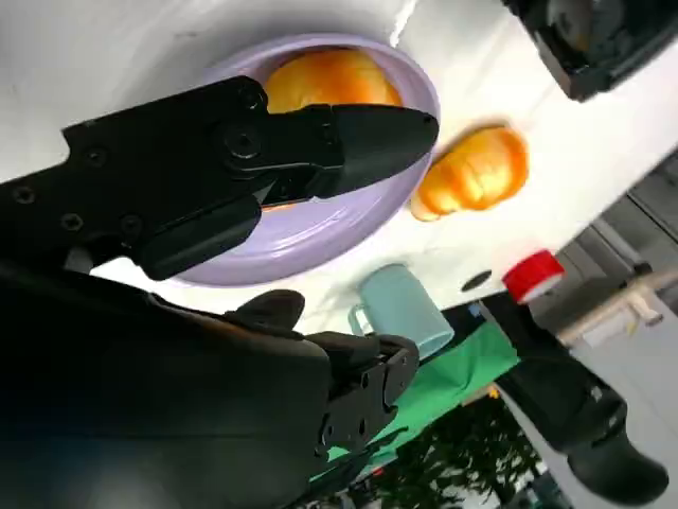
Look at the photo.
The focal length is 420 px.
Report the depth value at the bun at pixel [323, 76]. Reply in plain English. Measured from the camera, the bun at pixel [323, 76] is 19.4 cm away.
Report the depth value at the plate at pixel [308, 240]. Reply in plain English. Measured from the camera, the plate at pixel [308, 240] is 32.4 cm away.
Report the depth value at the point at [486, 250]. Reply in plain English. Measured from the camera, the point at [486, 250] is 56.9 cm away.
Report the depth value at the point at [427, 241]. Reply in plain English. Measured from the camera, the point at [427, 241] is 45.9 cm away.
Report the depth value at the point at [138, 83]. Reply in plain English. Measured from the camera, the point at [138, 83] is 18.4 cm away.
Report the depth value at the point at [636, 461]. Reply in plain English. Measured from the camera, the point at [636, 461] is 113.9 cm away.
